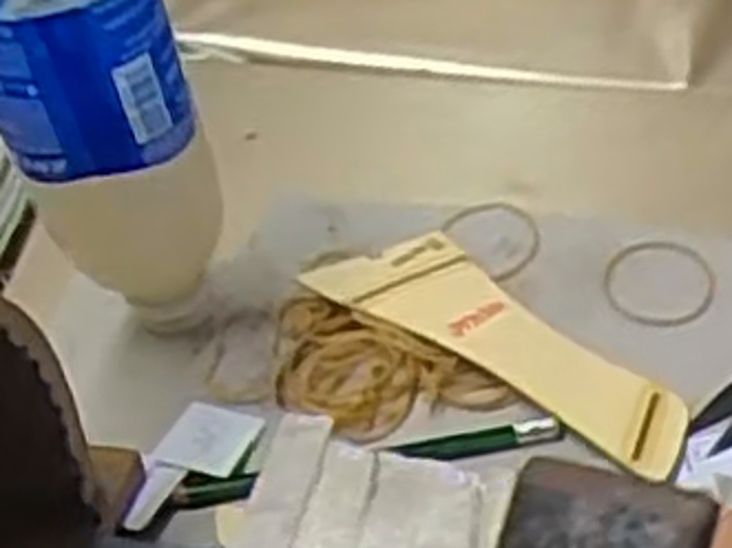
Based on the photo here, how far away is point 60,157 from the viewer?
47.6 centimetres

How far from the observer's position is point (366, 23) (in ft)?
2.32

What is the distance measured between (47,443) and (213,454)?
0.204 ft

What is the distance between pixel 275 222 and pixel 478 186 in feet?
0.28

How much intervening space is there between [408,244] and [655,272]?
99 millimetres

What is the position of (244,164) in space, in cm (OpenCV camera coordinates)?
(-5.3, -4.8, 64.4)

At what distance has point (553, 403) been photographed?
506 millimetres

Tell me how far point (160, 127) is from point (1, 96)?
0.05 metres

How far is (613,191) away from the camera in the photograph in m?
0.59

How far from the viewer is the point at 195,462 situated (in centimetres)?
50.4

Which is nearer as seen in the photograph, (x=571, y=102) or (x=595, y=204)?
(x=595, y=204)

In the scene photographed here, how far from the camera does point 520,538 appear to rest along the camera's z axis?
14.3 cm

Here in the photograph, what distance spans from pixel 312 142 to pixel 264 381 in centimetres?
15.7

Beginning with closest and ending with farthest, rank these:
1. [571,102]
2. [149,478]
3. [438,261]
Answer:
[149,478], [438,261], [571,102]

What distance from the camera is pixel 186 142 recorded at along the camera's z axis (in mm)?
493

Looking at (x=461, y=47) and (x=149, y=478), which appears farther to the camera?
(x=461, y=47)

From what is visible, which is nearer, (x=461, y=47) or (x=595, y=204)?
(x=595, y=204)

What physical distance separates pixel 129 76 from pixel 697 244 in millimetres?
232

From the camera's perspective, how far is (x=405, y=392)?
0.52 metres

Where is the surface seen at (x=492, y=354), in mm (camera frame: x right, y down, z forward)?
(46, 30, 523)

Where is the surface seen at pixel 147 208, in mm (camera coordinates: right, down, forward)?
(-74, -22, 501)

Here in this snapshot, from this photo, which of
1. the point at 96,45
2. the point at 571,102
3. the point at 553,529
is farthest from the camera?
the point at 571,102

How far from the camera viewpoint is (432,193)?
60.2 centimetres
